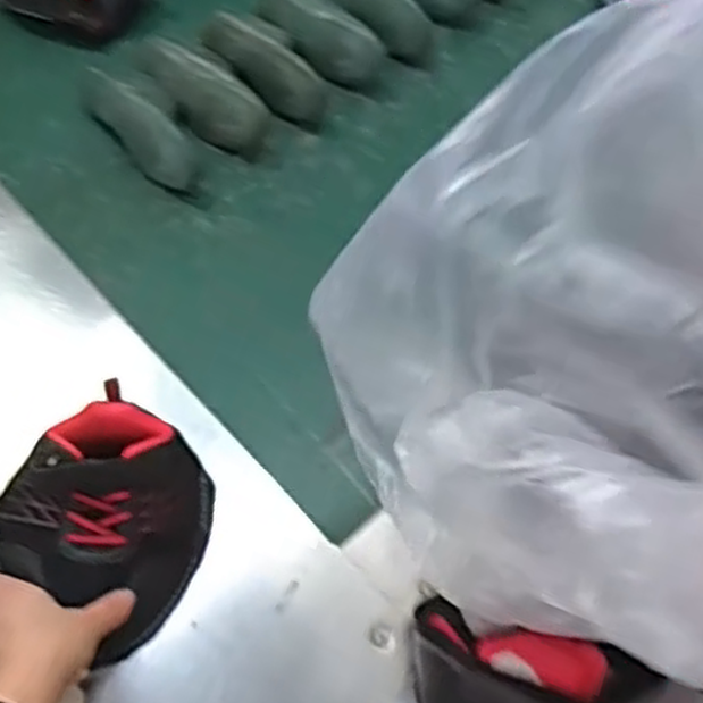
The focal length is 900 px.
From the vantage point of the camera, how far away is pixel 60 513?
61.7cm

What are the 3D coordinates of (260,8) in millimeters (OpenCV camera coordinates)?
(-102, -385, 986)

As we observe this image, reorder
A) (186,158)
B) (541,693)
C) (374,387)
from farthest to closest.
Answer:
(186,158) > (541,693) > (374,387)

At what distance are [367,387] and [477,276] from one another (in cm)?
10.7

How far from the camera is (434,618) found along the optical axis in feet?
2.08

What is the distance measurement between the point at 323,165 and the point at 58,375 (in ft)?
1.14

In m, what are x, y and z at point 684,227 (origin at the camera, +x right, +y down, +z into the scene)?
(0.124, -0.047, 0.344)

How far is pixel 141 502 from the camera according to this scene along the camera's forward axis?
2.068 feet

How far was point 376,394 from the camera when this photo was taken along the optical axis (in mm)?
486

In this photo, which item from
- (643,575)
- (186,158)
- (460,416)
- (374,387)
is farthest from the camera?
(186,158)

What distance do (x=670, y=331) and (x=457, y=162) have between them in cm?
12.2

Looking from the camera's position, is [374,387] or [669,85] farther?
[374,387]

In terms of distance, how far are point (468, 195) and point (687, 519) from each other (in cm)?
16.2

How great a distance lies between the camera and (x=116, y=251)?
0.82 meters

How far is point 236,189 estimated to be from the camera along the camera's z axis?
0.88 m

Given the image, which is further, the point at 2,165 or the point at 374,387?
the point at 2,165

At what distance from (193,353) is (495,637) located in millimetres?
343

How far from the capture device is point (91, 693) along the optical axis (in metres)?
0.60

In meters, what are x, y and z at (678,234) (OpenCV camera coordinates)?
(0.122, -0.044, 0.346)

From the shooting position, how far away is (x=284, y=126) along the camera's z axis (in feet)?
3.00

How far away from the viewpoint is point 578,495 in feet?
1.24

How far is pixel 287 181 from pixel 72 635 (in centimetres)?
51.8

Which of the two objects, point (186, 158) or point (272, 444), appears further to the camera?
point (186, 158)
